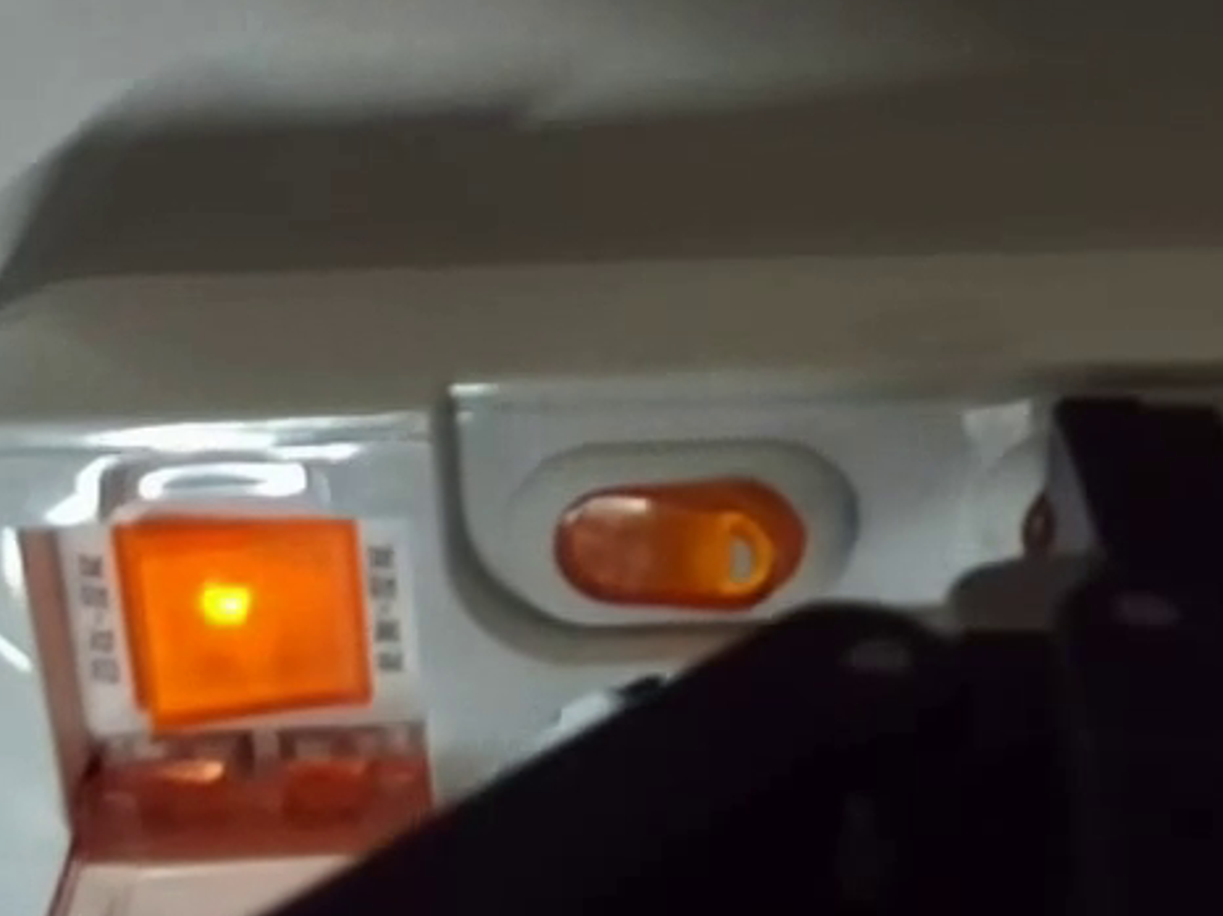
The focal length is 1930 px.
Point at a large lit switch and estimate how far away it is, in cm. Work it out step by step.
Pixel: (242, 620)
Endpoints: (124, 630), (365, 595)
Span in the image = sqrt((365 - 124)^2 + (630 - 595)^2) = 244 px
Real span ≈ 2.1 cm
Distance from the camera = focal length * real span / span in the image = 1930 * 2.1 / 244 = 16.6 cm
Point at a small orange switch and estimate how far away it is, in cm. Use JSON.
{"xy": [683, 547], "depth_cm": 16.6}
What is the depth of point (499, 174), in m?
0.19
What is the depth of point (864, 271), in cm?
18.6
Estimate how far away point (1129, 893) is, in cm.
9.2
